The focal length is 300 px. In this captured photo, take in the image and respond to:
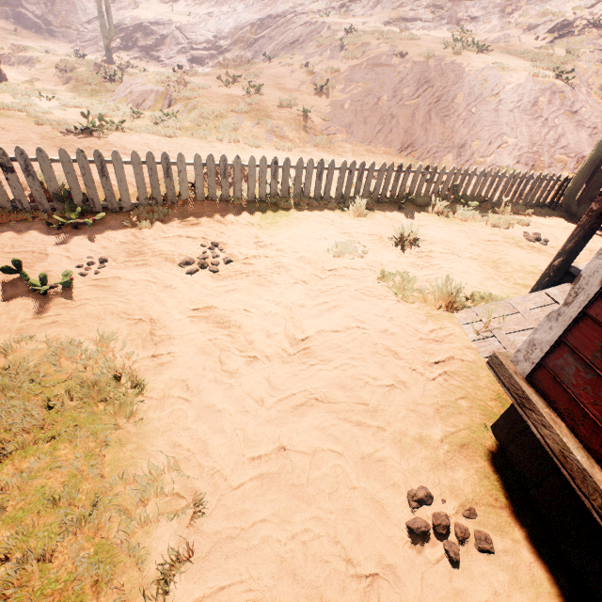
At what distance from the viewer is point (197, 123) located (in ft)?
36.6

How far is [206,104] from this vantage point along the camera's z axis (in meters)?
12.1

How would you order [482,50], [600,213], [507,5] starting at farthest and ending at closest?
[507,5] > [482,50] > [600,213]

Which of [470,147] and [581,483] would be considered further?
[470,147]

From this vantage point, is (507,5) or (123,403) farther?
(507,5)

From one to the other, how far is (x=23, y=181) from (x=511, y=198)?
11.5 m

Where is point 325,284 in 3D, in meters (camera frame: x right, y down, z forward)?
(0.35, -0.23, 4.18)

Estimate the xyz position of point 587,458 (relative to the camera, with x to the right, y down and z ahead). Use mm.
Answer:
(1600, 880, 1682)

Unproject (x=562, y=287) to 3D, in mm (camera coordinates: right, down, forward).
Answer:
(3248, -169, 3732)

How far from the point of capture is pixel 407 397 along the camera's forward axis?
2.81m

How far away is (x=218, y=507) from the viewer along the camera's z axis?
6.87 feet

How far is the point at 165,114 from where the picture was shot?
11086 millimetres

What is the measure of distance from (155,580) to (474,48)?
69.2ft

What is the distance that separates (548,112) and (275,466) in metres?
16.0

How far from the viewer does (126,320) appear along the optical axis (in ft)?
11.1

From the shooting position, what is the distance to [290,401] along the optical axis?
280 cm

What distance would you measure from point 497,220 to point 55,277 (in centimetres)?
872

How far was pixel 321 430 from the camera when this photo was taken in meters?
2.64

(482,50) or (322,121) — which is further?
(482,50)

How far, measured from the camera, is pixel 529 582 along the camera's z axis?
5.98ft

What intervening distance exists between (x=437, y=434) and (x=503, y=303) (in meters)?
2.23

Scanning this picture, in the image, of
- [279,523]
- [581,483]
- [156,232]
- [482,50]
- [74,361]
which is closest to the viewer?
[581,483]

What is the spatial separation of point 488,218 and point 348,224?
152 inches
